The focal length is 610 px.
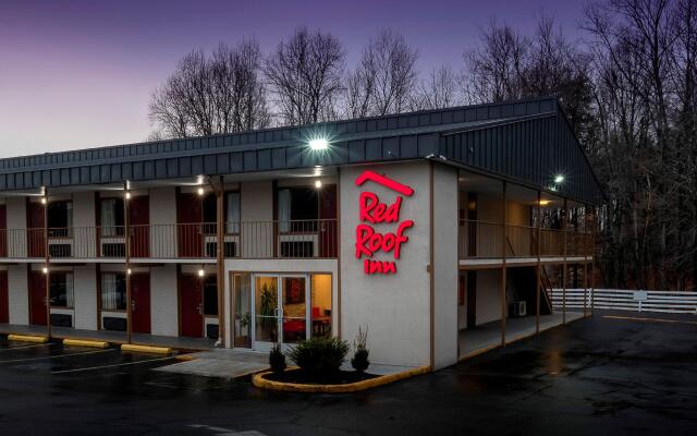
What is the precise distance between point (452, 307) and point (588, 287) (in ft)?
91.3

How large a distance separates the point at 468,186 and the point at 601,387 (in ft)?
31.4

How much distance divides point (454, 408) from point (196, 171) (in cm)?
1063

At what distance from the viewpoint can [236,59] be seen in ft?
175

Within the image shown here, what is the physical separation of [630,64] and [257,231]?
30.2m

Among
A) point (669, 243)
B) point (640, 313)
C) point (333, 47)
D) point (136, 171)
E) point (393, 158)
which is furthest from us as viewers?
point (333, 47)

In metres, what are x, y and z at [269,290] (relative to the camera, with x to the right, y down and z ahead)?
(-2.31, 2.12, 17.98)

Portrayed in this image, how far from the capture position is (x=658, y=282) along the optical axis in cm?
3688

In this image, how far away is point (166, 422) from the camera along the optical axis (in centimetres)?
1069

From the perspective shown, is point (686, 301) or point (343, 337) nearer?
point (343, 337)

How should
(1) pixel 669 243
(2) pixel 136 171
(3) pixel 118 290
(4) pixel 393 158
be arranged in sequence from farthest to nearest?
1. (1) pixel 669 243
2. (3) pixel 118 290
3. (2) pixel 136 171
4. (4) pixel 393 158

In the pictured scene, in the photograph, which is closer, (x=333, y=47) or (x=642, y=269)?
(x=642, y=269)

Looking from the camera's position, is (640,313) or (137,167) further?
(640,313)

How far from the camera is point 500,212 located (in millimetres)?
25844

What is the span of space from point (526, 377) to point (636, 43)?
31763 mm

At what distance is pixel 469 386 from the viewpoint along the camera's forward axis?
44.1 ft

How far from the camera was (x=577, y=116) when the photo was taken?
43.9 meters

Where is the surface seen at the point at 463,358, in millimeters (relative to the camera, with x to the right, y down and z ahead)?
(3162, 3851, 16891)

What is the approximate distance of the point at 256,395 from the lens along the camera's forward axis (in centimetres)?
1292

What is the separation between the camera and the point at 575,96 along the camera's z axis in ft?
143

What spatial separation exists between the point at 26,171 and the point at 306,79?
30835 millimetres

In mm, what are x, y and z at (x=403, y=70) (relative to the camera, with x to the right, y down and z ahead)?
(4366, -11714, 48719)

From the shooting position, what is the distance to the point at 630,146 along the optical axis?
38.7 m
